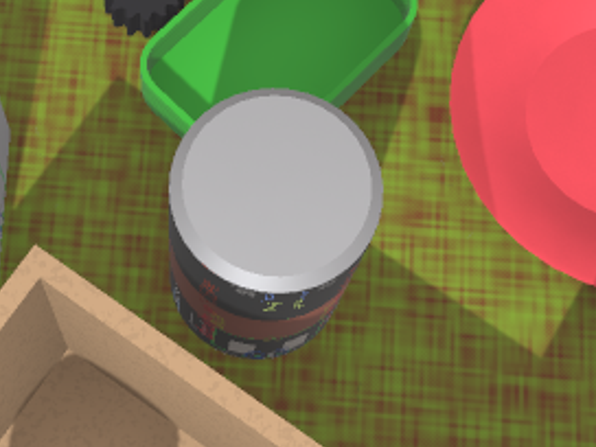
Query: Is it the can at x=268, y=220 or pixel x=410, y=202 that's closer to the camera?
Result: The can at x=268, y=220
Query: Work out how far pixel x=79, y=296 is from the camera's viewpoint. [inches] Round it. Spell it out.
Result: Sixteen inches
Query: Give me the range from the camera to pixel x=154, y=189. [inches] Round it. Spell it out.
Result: Twenty-two inches
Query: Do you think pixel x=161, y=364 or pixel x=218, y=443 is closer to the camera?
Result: Pixel x=161, y=364
